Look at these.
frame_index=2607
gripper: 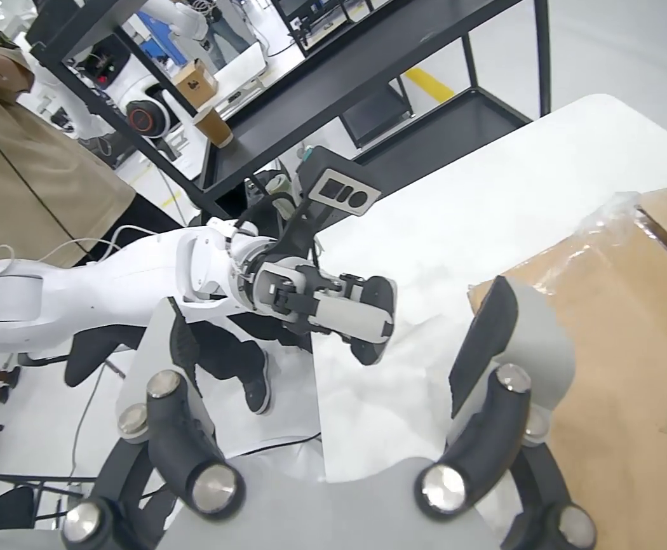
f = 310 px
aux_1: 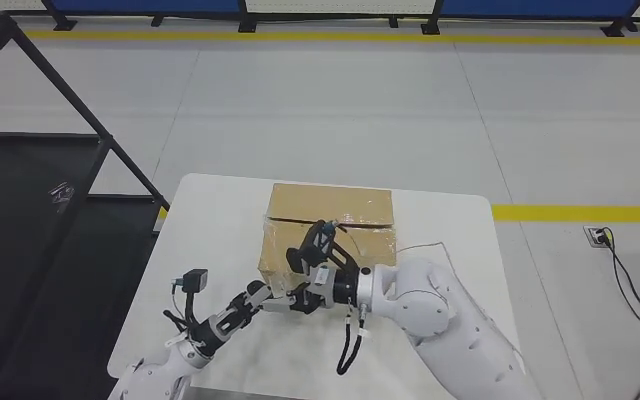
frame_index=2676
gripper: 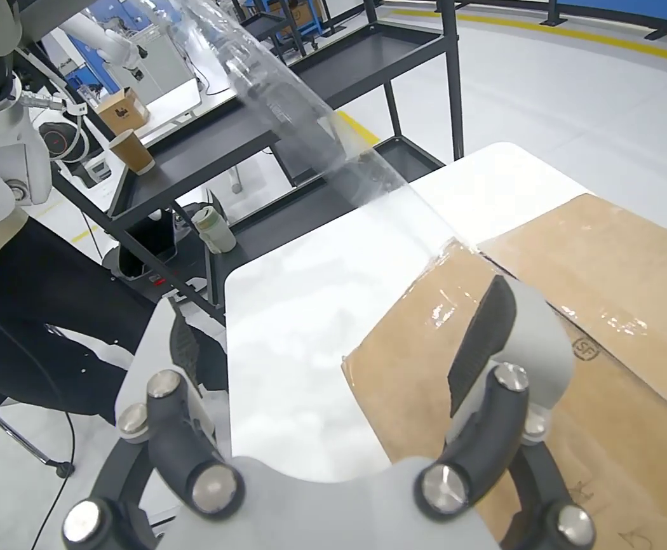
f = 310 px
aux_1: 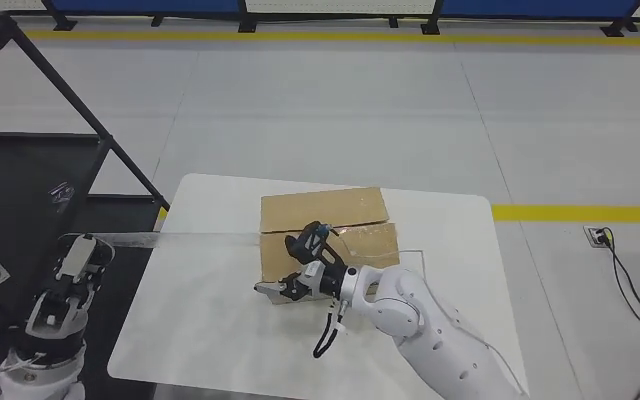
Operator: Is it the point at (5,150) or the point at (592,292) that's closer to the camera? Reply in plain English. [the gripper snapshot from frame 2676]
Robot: From the camera's viewpoint, the closer of the point at (5,150) and the point at (592,292) is the point at (592,292).
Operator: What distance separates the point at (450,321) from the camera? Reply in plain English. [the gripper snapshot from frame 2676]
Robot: The z-distance from the camera to the point at (450,321) is 204 millimeters.
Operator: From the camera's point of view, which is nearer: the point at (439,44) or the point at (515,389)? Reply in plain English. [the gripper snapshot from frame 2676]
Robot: Measured from the camera, the closer of the point at (439,44) and the point at (515,389) is the point at (515,389).
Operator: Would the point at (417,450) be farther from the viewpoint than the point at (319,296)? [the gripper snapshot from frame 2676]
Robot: no
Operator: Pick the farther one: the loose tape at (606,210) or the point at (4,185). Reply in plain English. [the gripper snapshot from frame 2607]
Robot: Of the loose tape at (606,210) and the point at (4,185), the one farther from the camera is the point at (4,185).
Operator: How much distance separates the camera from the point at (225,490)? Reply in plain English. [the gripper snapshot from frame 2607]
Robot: The point at (225,490) has a depth from the camera of 59 millimeters.
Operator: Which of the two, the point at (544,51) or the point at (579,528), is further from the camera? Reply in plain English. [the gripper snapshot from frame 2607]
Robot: From the camera's viewpoint, the farther of the point at (544,51) and the point at (579,528) is the point at (544,51).
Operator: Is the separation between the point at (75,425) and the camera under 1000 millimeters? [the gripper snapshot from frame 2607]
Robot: no
